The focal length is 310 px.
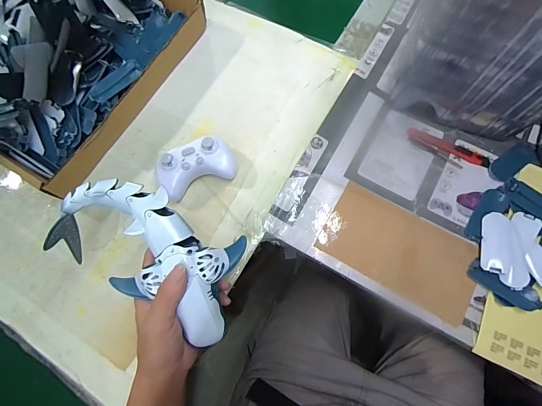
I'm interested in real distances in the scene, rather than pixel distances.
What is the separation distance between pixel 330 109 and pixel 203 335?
1.212 ft

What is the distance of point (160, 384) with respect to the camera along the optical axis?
12.80 inches

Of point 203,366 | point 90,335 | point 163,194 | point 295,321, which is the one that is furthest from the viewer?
point 203,366

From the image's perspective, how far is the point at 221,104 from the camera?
1.672 feet

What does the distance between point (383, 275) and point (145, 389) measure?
12.40 inches

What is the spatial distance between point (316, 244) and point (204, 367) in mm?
858

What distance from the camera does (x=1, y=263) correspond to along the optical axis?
444mm

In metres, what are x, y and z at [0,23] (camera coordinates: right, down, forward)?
(-0.442, -0.294, 0.510)

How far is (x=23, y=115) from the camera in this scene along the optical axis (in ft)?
1.43

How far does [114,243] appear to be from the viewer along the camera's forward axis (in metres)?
0.45

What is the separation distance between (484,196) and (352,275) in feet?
0.73

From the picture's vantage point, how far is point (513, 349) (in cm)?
38.5

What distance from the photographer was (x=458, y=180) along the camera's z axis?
458 millimetres

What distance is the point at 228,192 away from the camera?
0.46 metres

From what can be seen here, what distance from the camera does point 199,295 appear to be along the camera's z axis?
0.33 meters

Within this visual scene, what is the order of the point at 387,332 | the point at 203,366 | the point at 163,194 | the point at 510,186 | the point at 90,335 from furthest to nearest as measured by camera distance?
1. the point at 203,366
2. the point at 387,332
3. the point at 510,186
4. the point at 90,335
5. the point at 163,194

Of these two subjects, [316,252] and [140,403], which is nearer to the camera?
[140,403]

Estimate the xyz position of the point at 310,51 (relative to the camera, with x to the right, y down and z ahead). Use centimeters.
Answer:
(6.7, -25.6, 52.6)

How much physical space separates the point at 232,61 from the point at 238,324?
89.9 cm

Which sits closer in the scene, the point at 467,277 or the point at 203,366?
the point at 467,277

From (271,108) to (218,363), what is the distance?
93.1cm

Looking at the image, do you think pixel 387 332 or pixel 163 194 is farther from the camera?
pixel 387 332

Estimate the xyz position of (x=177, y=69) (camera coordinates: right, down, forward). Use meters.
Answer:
(-0.157, -0.225, 0.527)
